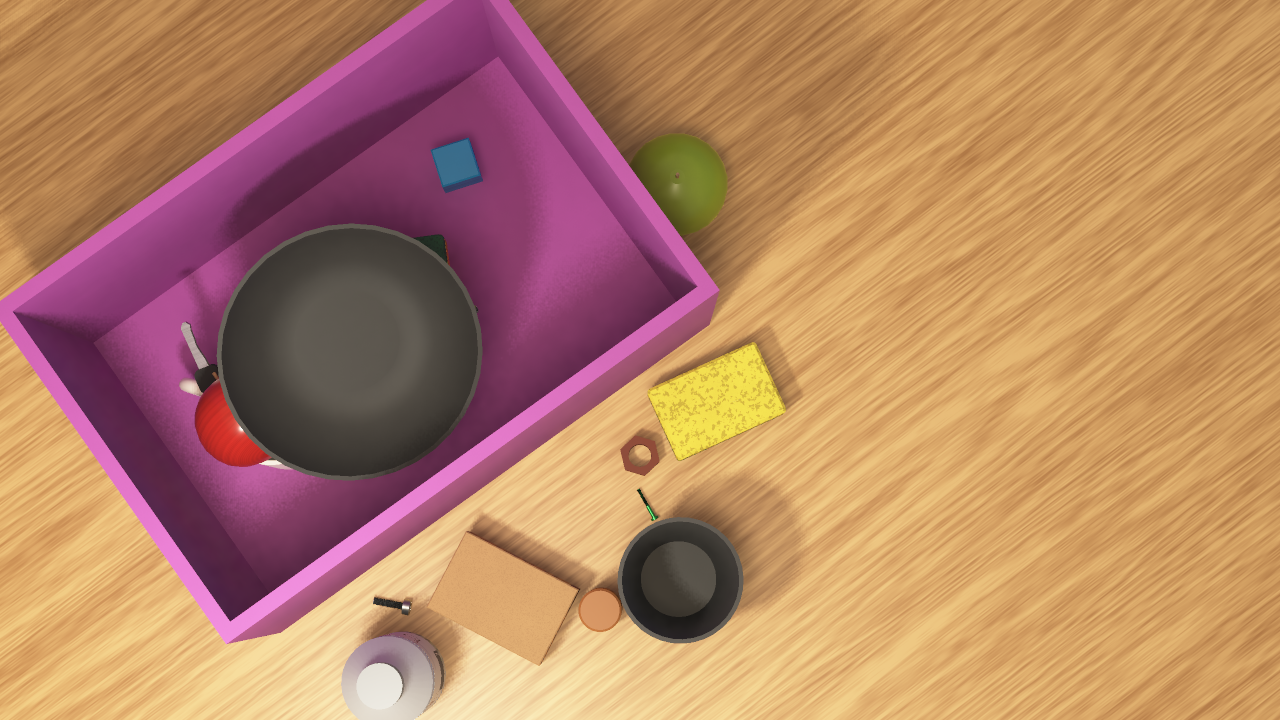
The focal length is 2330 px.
The distance of the bowl seen at 349,352 from the block seen at 456,165 is about 0.2 meters.
The segment joining the nut seen at 636,442 and the spot at pixel 876,97 has a length of 0.3 meters.
The nut seen at 636,442 sits 1.7 meters from the camera.
The image puts the sponge seen at 716,401 at a depth of 1.7 meters.
From the lens, the block seen at 456,165 is about 1.7 meters away.
Of the spot at pixel 876,97 and the spot at pixel 75,398, the camera is closer to the spot at pixel 75,398.
As far as I can tell, the bowl seen at 349,352 is 1.6 meters from the camera.
